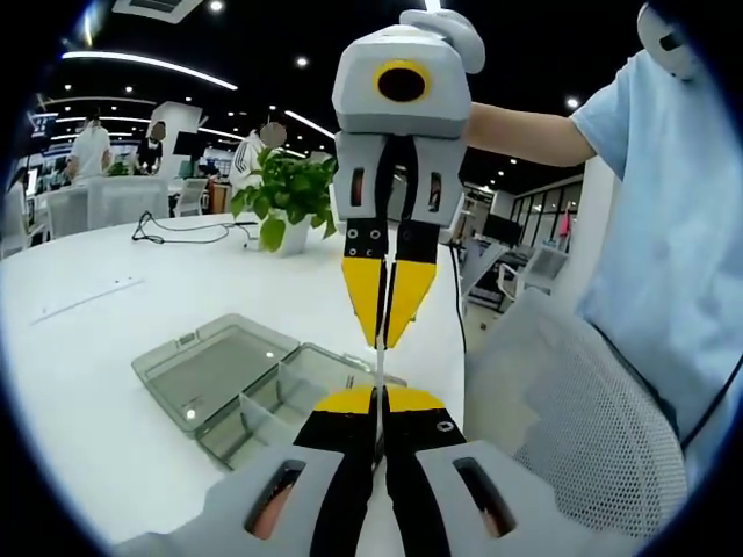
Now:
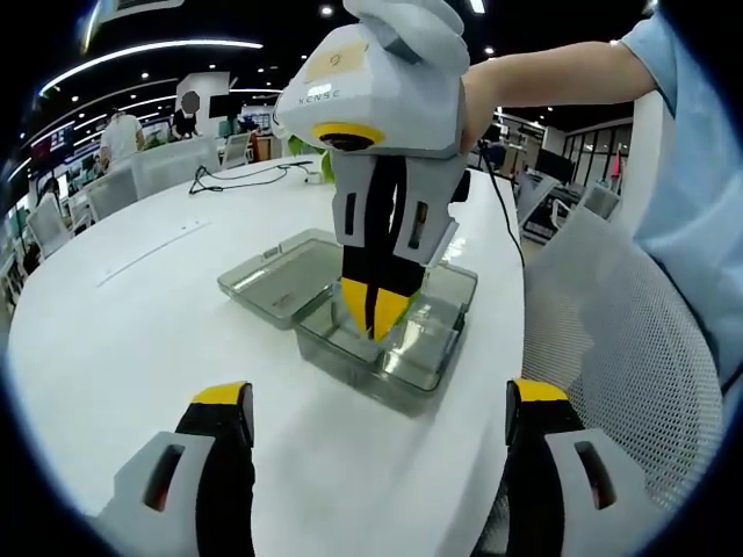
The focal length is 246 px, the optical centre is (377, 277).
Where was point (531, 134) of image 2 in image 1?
[480, 198]
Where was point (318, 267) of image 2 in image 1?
[233, 364]
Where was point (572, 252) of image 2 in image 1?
[519, 338]
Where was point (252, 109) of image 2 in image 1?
[216, 153]
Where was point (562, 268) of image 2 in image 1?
[507, 356]
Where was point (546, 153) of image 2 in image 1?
[494, 218]
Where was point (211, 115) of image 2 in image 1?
[176, 152]
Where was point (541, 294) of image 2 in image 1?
[483, 384]
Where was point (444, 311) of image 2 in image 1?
hidden
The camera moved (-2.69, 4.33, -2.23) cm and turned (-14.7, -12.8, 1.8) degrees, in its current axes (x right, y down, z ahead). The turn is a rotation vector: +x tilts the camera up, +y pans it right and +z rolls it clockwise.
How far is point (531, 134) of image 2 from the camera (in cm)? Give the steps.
Match in image 1: (480, 198)
Lens distortion: too large to triangulate
Depth ≈ 429.3 cm
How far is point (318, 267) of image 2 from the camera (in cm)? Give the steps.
Match in image 1: (233, 364)
Lens distortion: too large to triangulate
Depth ≈ 27.1 cm
